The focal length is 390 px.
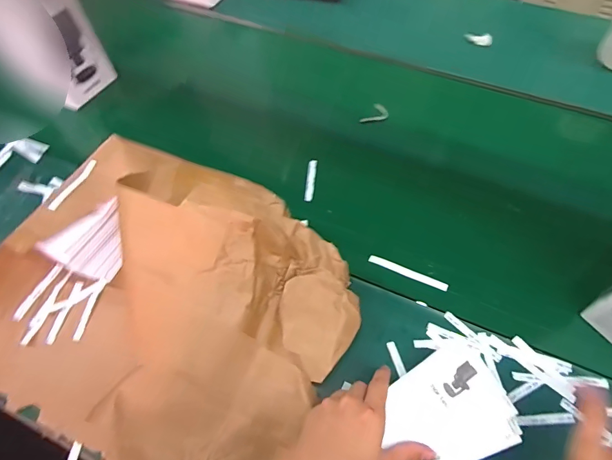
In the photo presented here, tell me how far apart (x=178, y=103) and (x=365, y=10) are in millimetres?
772

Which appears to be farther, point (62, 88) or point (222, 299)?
point (62, 88)

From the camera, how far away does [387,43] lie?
3.648ft

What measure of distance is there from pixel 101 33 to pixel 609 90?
1.30 meters

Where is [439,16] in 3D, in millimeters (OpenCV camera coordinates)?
(358, -567, 1044)

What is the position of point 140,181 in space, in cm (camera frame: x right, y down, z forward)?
(-22.7, -6.6, 55.5)

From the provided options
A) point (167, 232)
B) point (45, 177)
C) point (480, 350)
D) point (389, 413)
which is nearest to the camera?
point (389, 413)

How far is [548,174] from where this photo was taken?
93.1cm

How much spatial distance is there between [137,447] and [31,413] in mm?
205

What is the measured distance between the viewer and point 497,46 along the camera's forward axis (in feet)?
3.22

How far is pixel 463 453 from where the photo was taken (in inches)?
15.23

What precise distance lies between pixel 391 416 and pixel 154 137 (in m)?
1.45

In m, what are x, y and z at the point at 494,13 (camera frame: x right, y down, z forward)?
(0.472, -0.536, 0.969)

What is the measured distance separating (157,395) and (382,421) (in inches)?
9.62

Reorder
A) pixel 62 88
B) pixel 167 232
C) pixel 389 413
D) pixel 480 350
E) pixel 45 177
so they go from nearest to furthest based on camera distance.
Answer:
pixel 389 413, pixel 167 232, pixel 480 350, pixel 45 177, pixel 62 88

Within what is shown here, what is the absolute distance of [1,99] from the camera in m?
0.87

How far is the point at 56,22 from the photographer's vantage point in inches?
28.97

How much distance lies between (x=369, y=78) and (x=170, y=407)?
105.5cm

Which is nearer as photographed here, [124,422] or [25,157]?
[124,422]

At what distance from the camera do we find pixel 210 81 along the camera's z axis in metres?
1.52

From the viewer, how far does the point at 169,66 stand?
55.00 inches

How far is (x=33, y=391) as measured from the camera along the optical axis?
52.0cm
